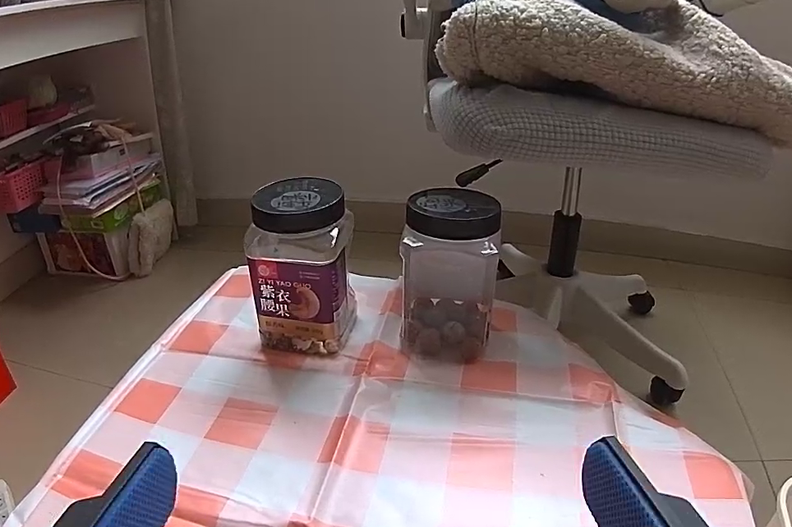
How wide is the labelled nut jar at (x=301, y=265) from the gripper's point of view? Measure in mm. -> I'd estimate 99 millimetres.
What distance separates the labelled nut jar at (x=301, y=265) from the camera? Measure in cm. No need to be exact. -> Roughly 49 centimetres.
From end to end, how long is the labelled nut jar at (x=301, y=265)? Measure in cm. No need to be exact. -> Maybe 19 centimetres.
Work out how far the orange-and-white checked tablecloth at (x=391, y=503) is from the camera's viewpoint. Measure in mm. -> Approximately 384 millimetres.
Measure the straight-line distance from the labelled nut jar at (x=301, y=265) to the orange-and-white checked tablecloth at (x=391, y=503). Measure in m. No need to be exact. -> Estimated: 0.24 metres.
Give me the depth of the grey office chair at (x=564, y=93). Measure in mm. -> I'd estimate 536 millimetres.
